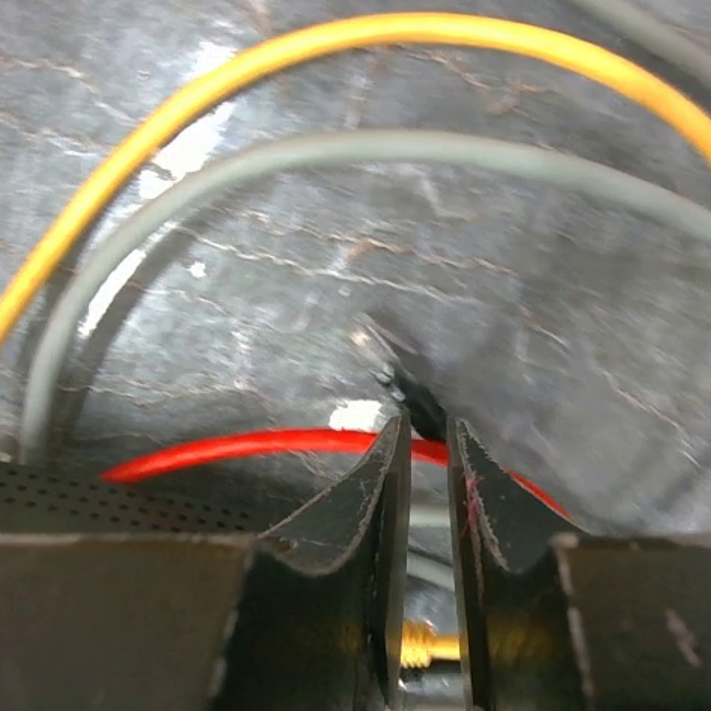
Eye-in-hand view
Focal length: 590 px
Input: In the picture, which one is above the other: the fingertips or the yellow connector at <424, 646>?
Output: The fingertips.
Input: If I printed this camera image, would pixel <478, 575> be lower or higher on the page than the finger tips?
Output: Lower.
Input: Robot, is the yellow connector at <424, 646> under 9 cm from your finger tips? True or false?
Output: True.
